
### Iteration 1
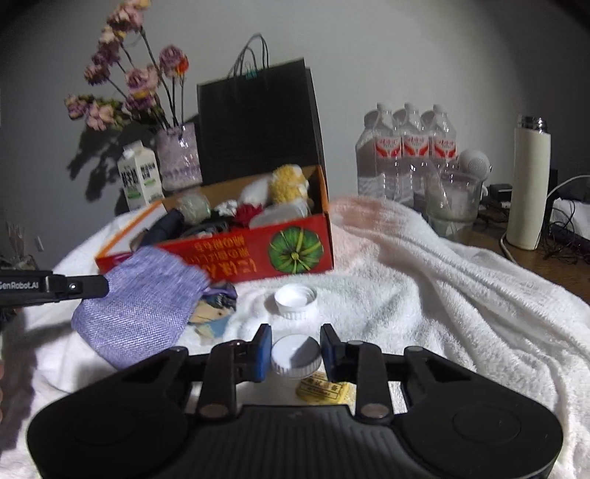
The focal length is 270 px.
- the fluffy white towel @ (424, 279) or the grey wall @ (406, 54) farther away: the grey wall
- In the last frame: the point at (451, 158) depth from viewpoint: 48.1 centimeters
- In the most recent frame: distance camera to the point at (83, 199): 80.8 centimeters

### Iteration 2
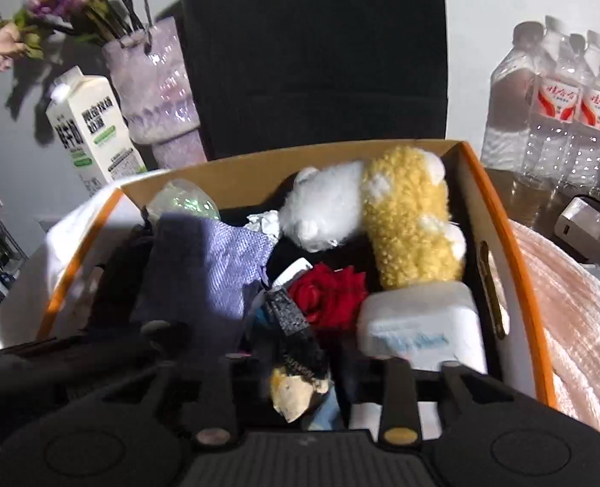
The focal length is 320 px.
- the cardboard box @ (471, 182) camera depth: 19.2 centimeters
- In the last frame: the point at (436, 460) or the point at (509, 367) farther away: the point at (509, 367)
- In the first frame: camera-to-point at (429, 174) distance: 33.8 centimeters
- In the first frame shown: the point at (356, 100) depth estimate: 50.9 centimeters
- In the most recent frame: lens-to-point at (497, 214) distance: 15.9 centimeters
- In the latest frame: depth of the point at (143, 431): 5.1 centimeters
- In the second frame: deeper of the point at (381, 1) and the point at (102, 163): the point at (102, 163)
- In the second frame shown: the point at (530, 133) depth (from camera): 31.3 centimeters
